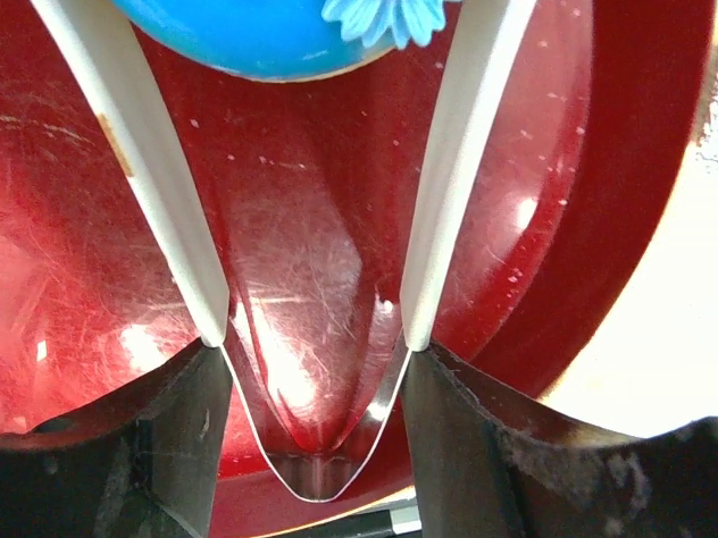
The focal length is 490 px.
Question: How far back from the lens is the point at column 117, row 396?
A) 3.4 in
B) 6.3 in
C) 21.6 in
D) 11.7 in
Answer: A

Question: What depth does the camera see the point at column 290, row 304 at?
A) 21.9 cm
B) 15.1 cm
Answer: B

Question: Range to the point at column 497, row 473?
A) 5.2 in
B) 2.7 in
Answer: B

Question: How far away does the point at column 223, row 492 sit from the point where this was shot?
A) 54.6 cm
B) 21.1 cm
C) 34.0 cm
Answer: B

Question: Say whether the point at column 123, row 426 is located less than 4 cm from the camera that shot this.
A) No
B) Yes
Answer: A

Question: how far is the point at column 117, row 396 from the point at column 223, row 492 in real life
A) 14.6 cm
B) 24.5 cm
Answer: A

